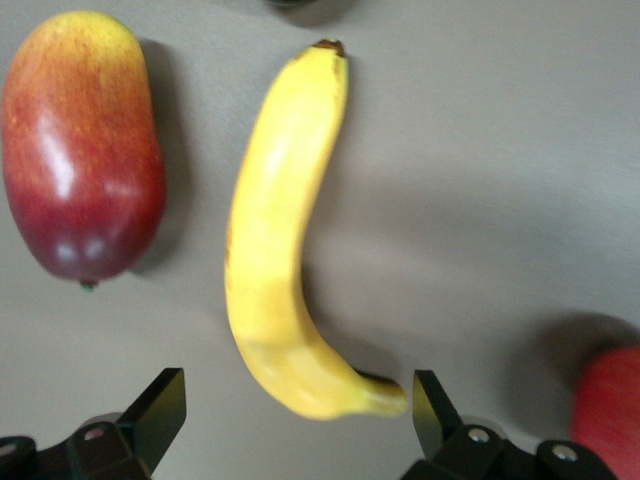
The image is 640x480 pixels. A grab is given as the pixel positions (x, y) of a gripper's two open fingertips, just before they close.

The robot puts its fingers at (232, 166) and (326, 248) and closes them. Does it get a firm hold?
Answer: Yes

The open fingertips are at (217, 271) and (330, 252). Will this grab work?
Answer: Yes

